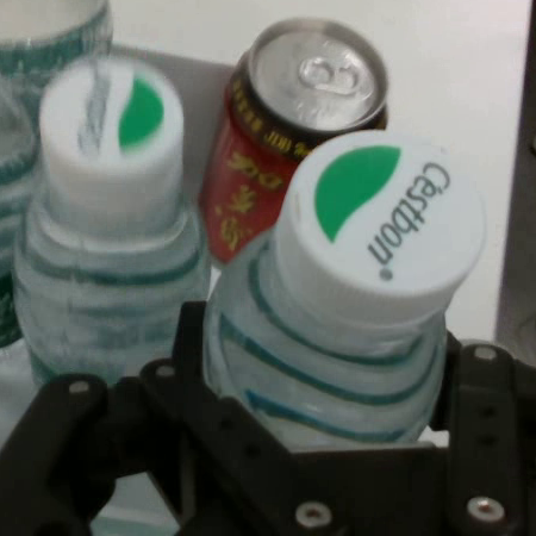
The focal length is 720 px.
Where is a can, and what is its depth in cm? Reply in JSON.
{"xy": [280, 142], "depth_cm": 26.4}
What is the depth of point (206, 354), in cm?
15.5
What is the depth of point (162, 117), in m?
0.16
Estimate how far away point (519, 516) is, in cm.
9.2
